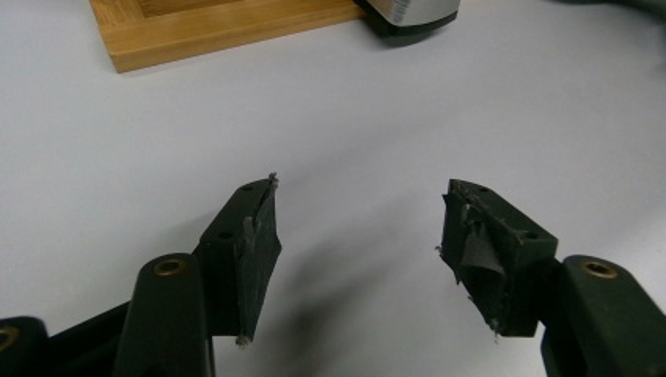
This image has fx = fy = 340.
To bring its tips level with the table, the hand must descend 1 inch.
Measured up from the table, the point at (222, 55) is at 0 inches.
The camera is 5 inches above the table.
